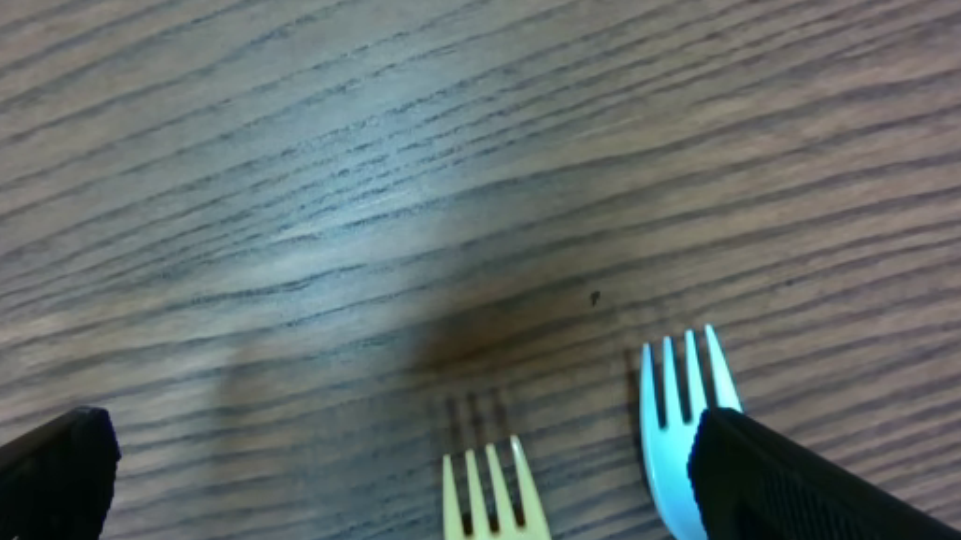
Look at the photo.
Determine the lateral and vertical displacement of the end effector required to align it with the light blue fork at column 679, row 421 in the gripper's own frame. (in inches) 2.6 right, 1.1 down
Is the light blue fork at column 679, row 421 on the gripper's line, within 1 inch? nope
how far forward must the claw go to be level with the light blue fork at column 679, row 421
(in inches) 1.4
